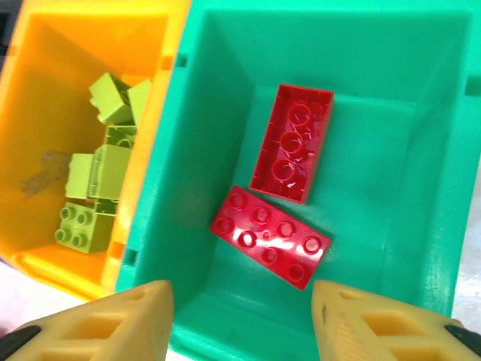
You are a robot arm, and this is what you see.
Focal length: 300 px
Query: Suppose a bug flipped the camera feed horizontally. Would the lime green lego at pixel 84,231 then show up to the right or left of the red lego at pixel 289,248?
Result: right
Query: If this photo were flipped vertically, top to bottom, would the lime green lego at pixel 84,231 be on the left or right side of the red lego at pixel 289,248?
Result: left
